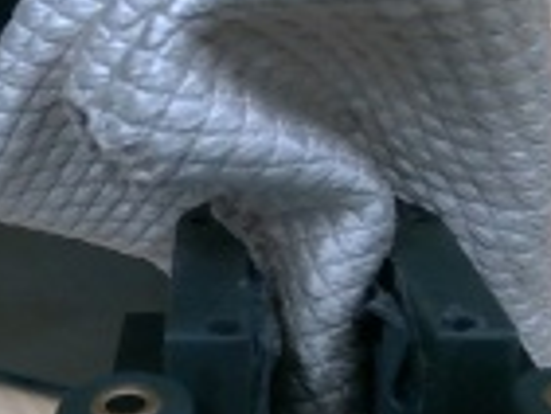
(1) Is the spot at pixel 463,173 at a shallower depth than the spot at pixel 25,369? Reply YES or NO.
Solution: YES.
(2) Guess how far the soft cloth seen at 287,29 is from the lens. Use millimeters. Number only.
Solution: 79
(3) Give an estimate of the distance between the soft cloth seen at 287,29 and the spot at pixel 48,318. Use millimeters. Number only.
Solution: 87
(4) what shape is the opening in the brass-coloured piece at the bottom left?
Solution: round
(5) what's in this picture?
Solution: a close-up of a pale, textured piece of fabric bunched up between two dark gripper jaws.
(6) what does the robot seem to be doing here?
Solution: gripping a piece of fabric
